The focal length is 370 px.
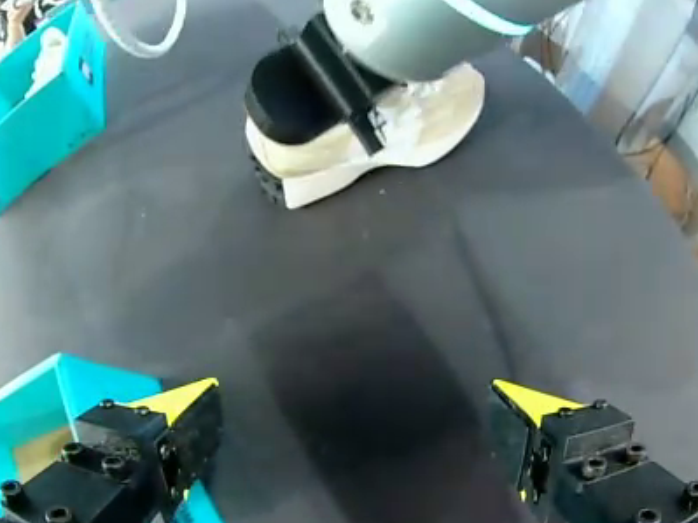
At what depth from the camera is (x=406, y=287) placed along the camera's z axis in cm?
35.4

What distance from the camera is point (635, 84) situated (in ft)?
1.786

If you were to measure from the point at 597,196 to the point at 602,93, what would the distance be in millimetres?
449

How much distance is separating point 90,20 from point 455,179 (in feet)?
2.699

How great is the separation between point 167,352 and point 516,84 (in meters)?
0.566

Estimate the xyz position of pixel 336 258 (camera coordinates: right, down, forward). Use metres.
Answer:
(-0.012, -0.003, 0.370)

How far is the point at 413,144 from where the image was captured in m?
0.378

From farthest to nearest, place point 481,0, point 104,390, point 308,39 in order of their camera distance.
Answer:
point 104,390, point 308,39, point 481,0

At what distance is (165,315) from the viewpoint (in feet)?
1.171

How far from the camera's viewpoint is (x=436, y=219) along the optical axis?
1.245 feet

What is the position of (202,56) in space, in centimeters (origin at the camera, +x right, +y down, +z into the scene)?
(-25.2, -34.4, 52.4)

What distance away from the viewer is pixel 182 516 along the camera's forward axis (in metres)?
0.227

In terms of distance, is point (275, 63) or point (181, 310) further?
point (181, 310)

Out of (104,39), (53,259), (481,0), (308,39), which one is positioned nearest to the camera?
(481,0)

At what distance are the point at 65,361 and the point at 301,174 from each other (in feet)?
0.879

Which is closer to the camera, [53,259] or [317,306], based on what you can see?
[317,306]

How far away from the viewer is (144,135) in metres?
0.461

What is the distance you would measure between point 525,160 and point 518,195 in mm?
56

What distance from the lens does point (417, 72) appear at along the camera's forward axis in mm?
175

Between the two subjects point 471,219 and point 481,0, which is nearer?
point 481,0

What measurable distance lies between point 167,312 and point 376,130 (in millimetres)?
281

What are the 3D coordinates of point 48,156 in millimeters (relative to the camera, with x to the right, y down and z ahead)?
(-492, -164, 437)

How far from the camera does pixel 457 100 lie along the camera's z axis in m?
0.378
